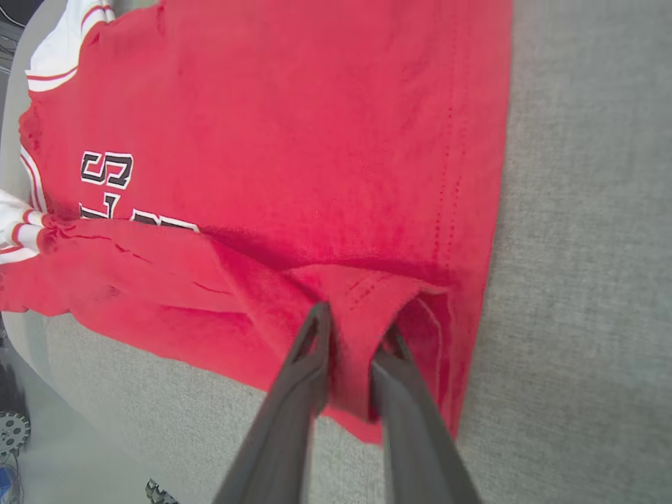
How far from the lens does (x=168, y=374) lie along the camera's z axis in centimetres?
22.5

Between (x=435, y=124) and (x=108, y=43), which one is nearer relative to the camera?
(x=435, y=124)

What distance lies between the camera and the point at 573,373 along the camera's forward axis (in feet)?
0.317

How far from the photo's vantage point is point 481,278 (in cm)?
10.9

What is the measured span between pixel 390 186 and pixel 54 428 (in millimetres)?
1910

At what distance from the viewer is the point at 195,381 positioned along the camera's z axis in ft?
0.681

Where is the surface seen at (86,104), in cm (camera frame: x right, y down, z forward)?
(-19.4, -11.4, 27.7)

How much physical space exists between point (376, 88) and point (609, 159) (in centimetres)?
7.9

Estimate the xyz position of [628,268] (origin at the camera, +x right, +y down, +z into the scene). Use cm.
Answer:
(8.1, 0.4, 9.1)

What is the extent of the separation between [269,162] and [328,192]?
0.122 feet

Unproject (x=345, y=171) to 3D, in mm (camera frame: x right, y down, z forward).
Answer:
(4, -32, 139)

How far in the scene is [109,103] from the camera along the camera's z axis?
25.4 centimetres

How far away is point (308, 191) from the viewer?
5.88 inches

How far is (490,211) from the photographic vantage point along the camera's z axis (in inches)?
4.30

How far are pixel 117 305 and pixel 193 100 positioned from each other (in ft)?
0.467

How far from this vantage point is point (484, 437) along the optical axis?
4.32 inches

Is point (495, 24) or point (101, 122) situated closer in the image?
point (495, 24)

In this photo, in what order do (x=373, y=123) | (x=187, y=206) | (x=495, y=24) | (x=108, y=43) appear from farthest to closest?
(x=108, y=43) → (x=187, y=206) → (x=373, y=123) → (x=495, y=24)

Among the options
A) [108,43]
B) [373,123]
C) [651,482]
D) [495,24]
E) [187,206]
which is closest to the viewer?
[651,482]

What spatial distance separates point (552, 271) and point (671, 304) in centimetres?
3.0

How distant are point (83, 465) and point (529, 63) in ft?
5.745

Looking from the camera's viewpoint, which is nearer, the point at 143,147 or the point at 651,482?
the point at 651,482

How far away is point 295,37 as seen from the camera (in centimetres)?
15.5
